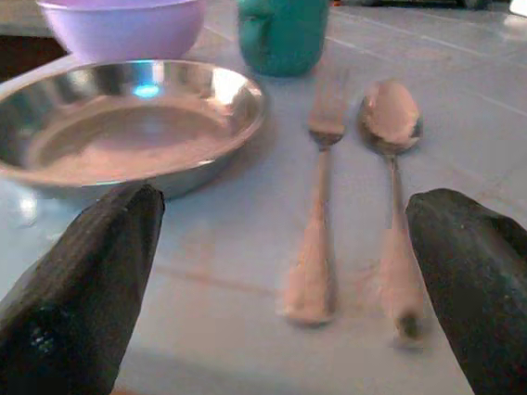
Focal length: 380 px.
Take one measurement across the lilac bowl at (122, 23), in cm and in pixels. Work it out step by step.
Actual size ≈ 12.3 cm
Edge pixels: (50, 27), (202, 19)
Size in the image = √((202 - 50)² + (27 - 19)²) = 152 px
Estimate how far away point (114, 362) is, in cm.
7.2
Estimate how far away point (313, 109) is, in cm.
26.5
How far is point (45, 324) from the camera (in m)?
0.055
